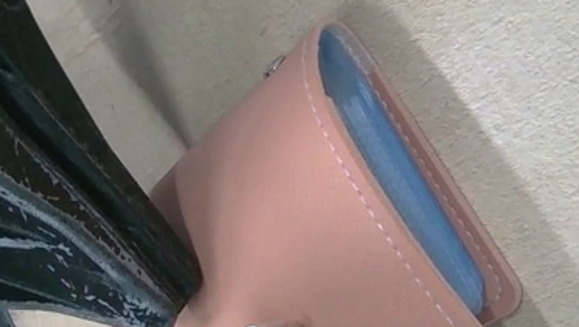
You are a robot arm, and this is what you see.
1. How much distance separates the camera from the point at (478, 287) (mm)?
Looks like 136 millimetres.
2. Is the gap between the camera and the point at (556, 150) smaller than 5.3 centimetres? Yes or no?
no
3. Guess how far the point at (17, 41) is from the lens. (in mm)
Roughly 131 millimetres.
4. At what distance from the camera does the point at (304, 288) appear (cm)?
That's 14 centimetres.
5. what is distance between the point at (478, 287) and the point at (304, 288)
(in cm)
Approximately 4 centimetres.
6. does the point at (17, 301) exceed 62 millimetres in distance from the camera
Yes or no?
yes
